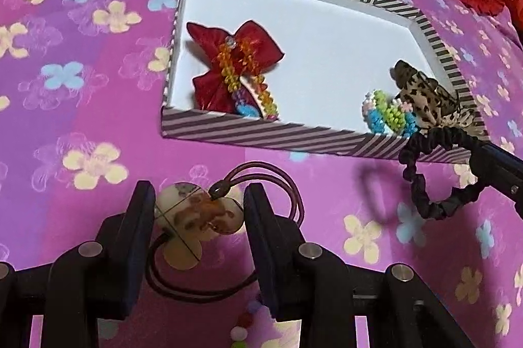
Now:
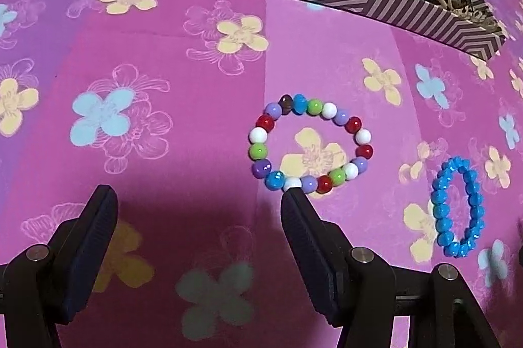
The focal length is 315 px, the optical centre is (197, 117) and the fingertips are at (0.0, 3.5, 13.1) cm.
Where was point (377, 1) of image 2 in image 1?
[365, 146]
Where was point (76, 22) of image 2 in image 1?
[43, 197]
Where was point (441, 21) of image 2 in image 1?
[428, 149]
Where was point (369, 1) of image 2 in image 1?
[357, 146]
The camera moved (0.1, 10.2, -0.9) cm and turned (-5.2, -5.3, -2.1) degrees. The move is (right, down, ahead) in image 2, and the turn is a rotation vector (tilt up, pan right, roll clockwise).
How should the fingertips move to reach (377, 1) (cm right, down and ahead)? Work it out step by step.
In image 1: (365, 146)
Lens distortion: too large to triangulate
Depth ≈ 21.4 cm
Right of the camera ≈ 14.7 cm
Down from the camera ≈ -9.5 cm
From the fingertips = (right, down, depth) - fingertips = (14.7, -9.5, 21.4) - (0.0, 3.5, 13.1) = (14.7, -13.0, 8.3) cm
Is that point where the fingertips would close? no
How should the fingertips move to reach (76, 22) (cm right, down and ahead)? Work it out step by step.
In image 1: (43, 197)
Lens distortion: too large to triangulate
Depth ≈ 20.7 cm
Right of the camera ≈ -8.7 cm
Down from the camera ≈ -6.9 cm
From the fingertips = (right, down, depth) - fingertips = (-8.7, -6.9, 20.7) - (0.0, 3.5, 13.1) = (-8.7, -10.4, 7.6) cm
Is that point where the fingertips would close? no
